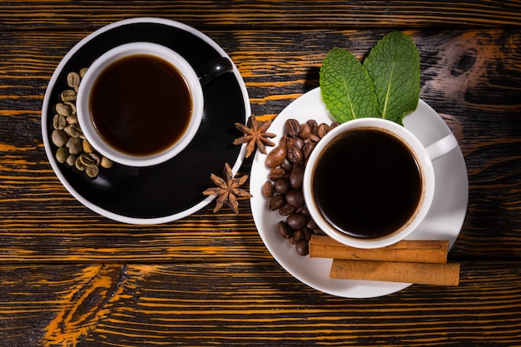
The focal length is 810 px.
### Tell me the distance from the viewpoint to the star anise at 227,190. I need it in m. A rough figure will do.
0.53m

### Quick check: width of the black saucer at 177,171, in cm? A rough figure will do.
13cm

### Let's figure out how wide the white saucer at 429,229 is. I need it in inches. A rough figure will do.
6in

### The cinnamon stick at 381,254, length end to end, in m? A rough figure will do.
0.09m

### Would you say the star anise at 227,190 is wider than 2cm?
yes

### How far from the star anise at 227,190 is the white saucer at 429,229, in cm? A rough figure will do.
13cm

